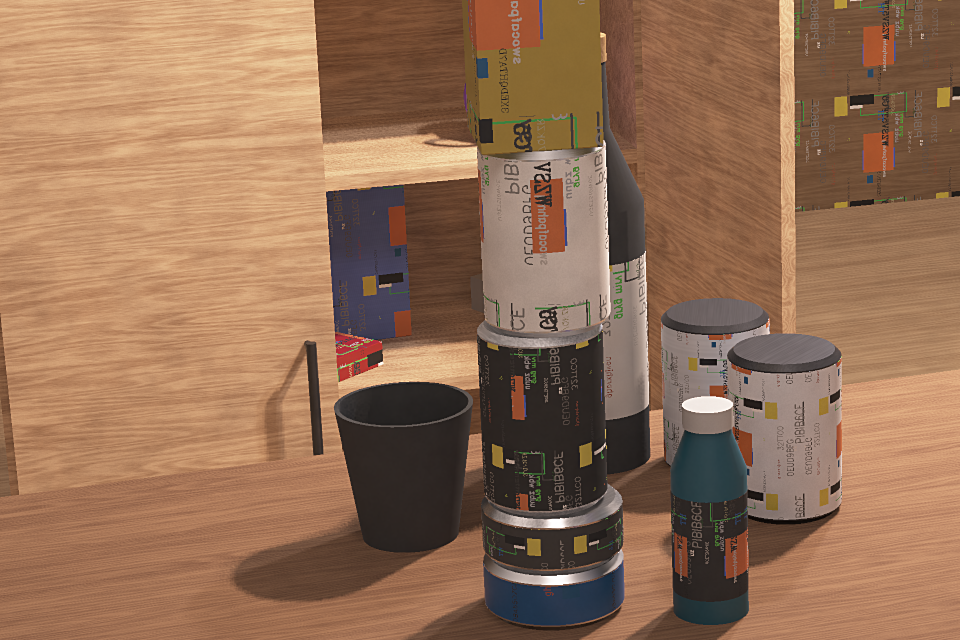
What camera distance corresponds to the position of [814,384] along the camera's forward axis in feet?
5.223

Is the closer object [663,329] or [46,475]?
[663,329]

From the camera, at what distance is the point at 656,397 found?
2.664 meters

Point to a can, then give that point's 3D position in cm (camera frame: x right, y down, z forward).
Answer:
(542, 421), at (3.6, 5.9, 144.2)

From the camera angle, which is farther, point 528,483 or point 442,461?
point 442,461

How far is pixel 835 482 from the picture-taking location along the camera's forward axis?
162.5 centimetres

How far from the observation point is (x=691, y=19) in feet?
7.986

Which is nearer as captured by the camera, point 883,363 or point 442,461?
point 442,461

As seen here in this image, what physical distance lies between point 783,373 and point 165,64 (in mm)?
1049

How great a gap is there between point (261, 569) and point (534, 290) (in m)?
0.297

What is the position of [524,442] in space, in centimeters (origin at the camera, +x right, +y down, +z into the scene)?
(2.6, 7.1, 144.7)

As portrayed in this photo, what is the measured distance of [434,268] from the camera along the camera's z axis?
2.888 metres

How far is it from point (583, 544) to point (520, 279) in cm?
16.5

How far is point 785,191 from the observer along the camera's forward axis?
2.287 meters

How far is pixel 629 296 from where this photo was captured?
5.562ft

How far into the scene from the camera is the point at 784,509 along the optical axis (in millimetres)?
1614

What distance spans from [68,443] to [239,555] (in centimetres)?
97.5

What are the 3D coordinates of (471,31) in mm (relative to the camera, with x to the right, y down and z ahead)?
(-5, -163, 1400)
